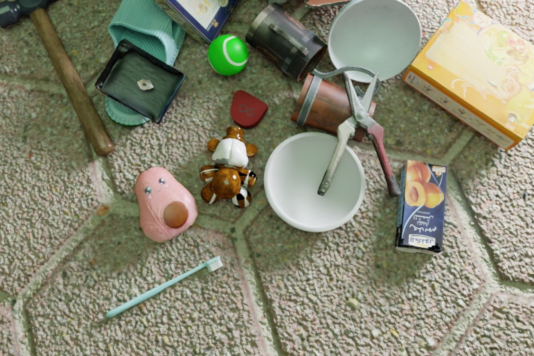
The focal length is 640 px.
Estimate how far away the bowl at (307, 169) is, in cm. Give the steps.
Opposite edges: (263, 182), (365, 182)
True span ≈ 15.2 cm
Span in pixels = 365 − 263 = 102 px
Depth = focal length × true span ÷ span in pixels = 640 × 15.2 ÷ 102 = 95.4 cm
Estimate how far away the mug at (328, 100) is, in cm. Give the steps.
Opposite edges: (301, 89), (372, 116)
True span ≈ 11.6 cm
Span in pixels = √((372 − 301)² + (116 − 89)²) = 76 px
Depth = focal length × true span ÷ span in pixels = 640 × 11.6 ÷ 76 = 97.7 cm
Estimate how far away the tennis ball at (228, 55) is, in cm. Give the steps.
Opposite edges: (228, 34), (228, 76)
True span ≈ 6.7 cm
Span in pixels = 76 − 34 = 42 px
Depth = focal length × true span ÷ span in pixels = 640 × 6.7 ÷ 42 = 102.1 cm
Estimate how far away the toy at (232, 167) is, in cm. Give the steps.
Opposite edges: (235, 125), (236, 206)
True span ≈ 12.2 cm
Span in pixels = √((236 − 235)² + (206 − 125)²) = 81 px
Depth = focal length × true span ÷ span in pixels = 640 × 12.2 ÷ 81 = 96.4 cm
